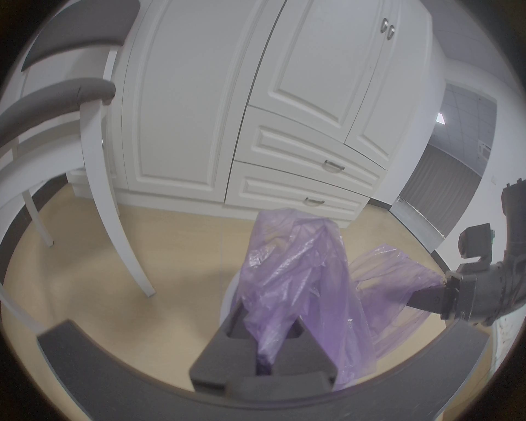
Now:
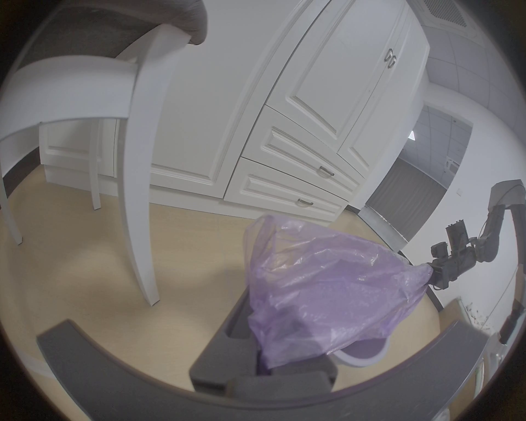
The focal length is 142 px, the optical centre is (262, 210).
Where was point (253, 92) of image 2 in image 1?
[232, 95]
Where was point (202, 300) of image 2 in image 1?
[191, 297]
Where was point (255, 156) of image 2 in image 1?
[248, 157]
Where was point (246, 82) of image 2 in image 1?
[224, 87]
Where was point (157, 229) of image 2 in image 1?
[164, 232]
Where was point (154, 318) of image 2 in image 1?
[148, 307]
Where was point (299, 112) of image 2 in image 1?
[288, 105]
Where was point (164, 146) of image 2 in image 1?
[163, 160]
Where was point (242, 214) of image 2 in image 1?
[247, 216]
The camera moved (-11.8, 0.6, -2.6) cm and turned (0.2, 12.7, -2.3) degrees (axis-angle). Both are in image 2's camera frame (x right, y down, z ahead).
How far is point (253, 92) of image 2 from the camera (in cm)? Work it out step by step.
Match in image 1: (232, 95)
Lens distortion: too large to triangulate
Depth ≈ 33.4 cm
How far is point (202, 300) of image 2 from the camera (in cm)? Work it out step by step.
Match in image 1: (191, 297)
Lens distortion: too large to triangulate
Depth ≈ 29.6 cm
